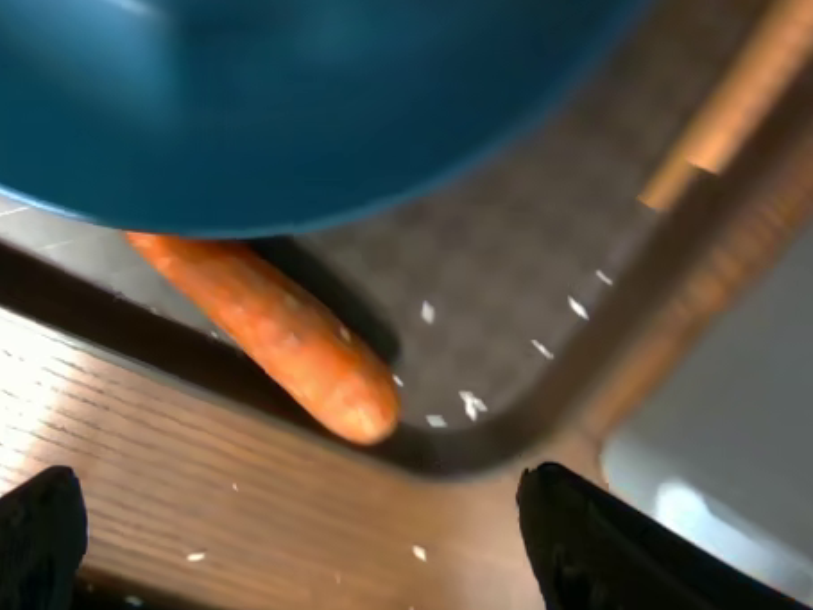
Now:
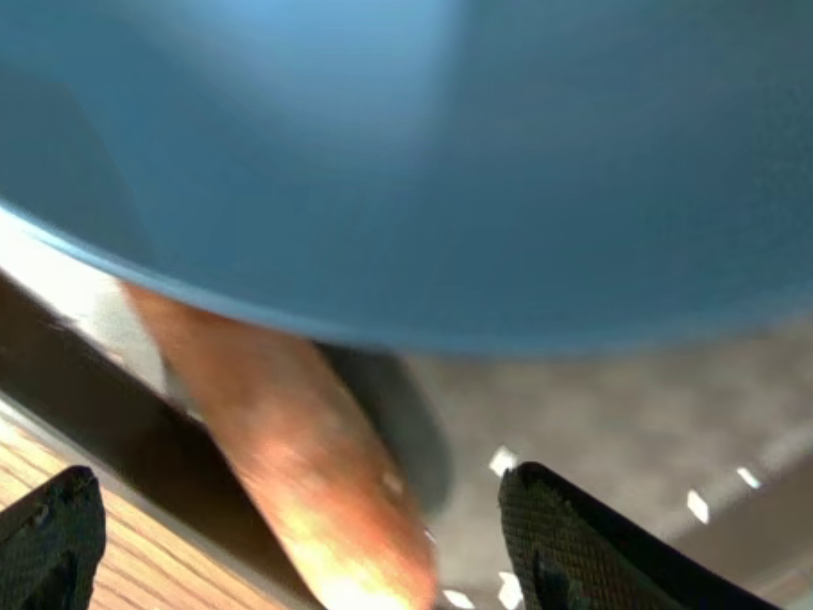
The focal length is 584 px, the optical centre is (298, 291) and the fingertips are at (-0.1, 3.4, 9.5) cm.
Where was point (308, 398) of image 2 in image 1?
[273, 289]
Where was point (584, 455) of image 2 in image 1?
[483, 293]
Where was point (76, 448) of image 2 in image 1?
[145, 365]
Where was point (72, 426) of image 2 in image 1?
[137, 350]
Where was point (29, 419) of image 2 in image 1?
[110, 350]
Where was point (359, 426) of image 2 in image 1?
[312, 304]
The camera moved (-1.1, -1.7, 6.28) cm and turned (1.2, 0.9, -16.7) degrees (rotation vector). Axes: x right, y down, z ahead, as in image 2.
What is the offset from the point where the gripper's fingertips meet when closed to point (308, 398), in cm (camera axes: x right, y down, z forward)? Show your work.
In image 1: (273, 289)
Lens distortion: small
Without the rotation = (273, 289) rotated by (-1.2, -0.9, 16.7) degrees = (264, 293)
Parallax in y = 293 - 398 = -105 px
Pixels from centre = 293 - 291 = 2 px
Depth = (focal length * move down - pixels from centre * move ahead) / parallax = (584 * (-1.7) - 2 * 6.28) / (-105) = (-992.8 - 12.56) / (-105) = -1005.36 / (-105) = 9.6 cm
Right of the camera = (x - centre x) * depth / focal length = (308 - 298) * 9.6 / 584 = 0.2 cm
Down from the camera = (y - centre y) * depth / focal length = (398 - 291) * 9.6 / 584 = 1.8 cm
Offset = (right, down, depth) - fingertips = (0.2, 1.8, 9.6) - (-0.1, 3.4, 9.5) = (0.3, -1.6, 0.1) cm
Is that point where the fingertips would close? maybe
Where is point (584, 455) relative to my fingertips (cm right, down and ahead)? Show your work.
In image 1: (483, 293)
Lens distortion: small
Without the rotation = (483, 293) rotated by (-1.2, -0.9, 16.7) degrees = (463, 357)
Parallax in x = 463 - 584 = -121 px
Pixels from centre = 463 - 298 = 165 px
Depth = (focal length * move right - pixels from centre * move ahead) / parallax = (584 * (-1.1) - 165 * 6.28) / (-121) = (-642.4 - 1036.2) / (-121) = -1678.6 / (-121) = 13.9 cm
Right of the camera = (x - centre x) * depth / focal length = (584 - 298) * 13.9 / 584 = 6.8 cm
Down from the camera = (y - centre y) * depth / focal length = (455 - 291) * 13.9 / 584 = 3.9 cm
Offset = (right, down, depth) - fingertips = (6.8, 3.9, 13.9) - (-0.1, 3.4, 9.5) = (6.9, 0.5, 4.4) cm
Is that point where the fingertips would close? no
